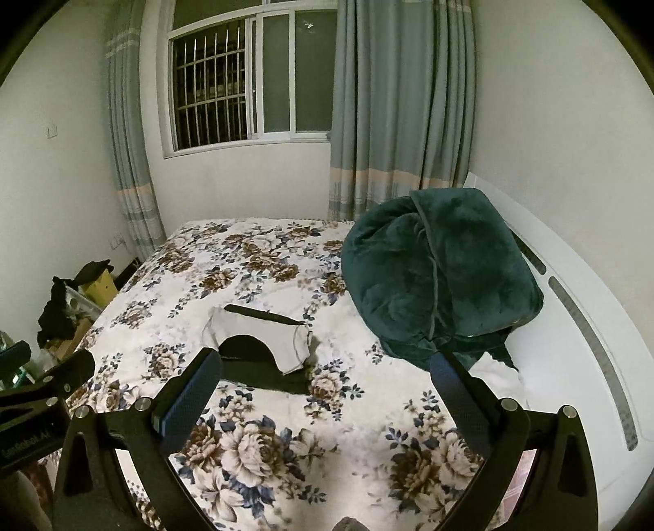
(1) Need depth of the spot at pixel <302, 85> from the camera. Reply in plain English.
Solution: Estimated at 1.49 m.
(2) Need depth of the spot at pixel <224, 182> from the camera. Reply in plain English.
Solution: Estimated at 1.82 m.
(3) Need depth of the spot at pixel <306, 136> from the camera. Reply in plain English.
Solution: Estimated at 1.69 m.
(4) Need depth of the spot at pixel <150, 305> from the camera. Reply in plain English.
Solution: Estimated at 1.01 m.
